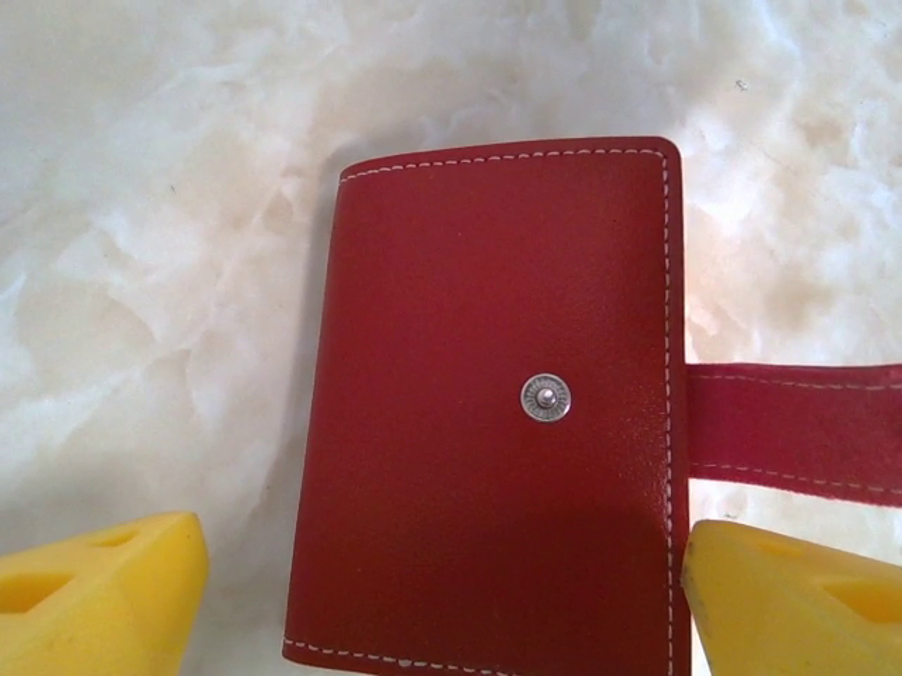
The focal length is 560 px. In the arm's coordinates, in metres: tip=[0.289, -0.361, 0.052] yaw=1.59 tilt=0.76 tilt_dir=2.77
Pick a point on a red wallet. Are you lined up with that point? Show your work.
Red wallet: at (515, 423)
Where the gripper would land, going straight down: (432, 540)
Error right in the picture ≈ 0.013 m
Error up in the picture ≈ 0.021 m
Picture right, in the arm's axes = (cos(yaw), sin(yaw)) = (cos(1.59), sin(1.59)) = (-0.019, 1.000)
Picture up, in the arm's axes = (-sin(yaw), cos(yaw)) = (-1.000, -0.019)
Move = error right * picture right + error up * picture up = 0.013 * (-0.019, 1.000) + 0.021 * (-1.000, -0.019) = (-0.021, 0.013) m
Goal = tip + move = (0.289, -0.361) + (-0.021, 0.013) = (0.268, -0.348) m
Distance to move = sqrt((-0.021)^2 + 0.013^2) = 0.025 m
Lined up (within 0.02 m)? 0.025 >= 0.02, so no
